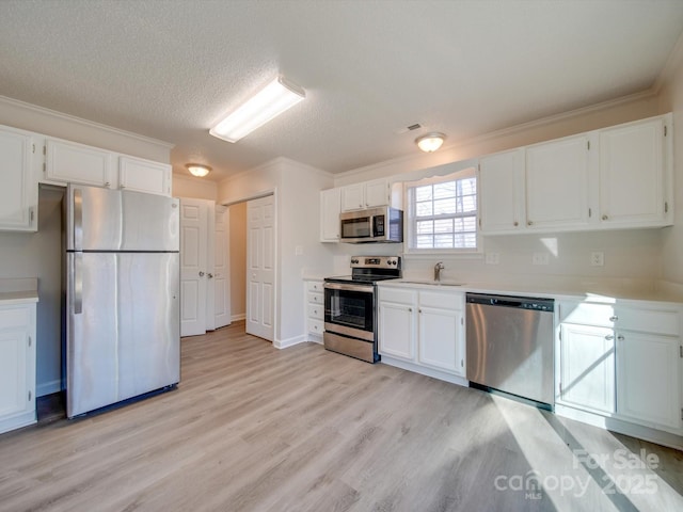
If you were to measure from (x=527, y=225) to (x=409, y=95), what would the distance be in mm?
1604

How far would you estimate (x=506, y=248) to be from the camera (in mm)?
3006

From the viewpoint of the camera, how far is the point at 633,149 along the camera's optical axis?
2.18 meters

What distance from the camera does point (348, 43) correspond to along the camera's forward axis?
180cm

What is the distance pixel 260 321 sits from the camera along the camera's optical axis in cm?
446

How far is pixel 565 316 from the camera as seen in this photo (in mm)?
2207

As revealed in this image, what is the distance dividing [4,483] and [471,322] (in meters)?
3.34

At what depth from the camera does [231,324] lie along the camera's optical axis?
5363 millimetres

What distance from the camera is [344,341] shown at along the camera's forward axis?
3.60 meters

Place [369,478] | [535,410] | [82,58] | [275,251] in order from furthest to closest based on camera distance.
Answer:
[275,251] > [535,410] > [82,58] > [369,478]

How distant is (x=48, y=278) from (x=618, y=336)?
478cm

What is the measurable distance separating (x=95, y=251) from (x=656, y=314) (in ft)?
13.5

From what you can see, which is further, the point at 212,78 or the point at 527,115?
the point at 527,115

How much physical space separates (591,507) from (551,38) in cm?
266

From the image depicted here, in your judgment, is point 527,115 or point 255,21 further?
point 527,115

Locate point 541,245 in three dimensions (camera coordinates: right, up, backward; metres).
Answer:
(1.98, 0.10, -2.80)

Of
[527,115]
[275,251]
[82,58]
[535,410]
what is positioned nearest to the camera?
[82,58]

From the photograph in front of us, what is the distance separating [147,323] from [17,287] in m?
1.18

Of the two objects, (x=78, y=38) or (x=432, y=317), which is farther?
(x=432, y=317)

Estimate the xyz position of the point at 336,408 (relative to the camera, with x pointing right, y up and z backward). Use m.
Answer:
(-0.04, -1.27, -2.36)

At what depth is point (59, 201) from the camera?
8.91ft

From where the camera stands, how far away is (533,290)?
2467 mm

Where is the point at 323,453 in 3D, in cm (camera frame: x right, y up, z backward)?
(-11, -128, -183)
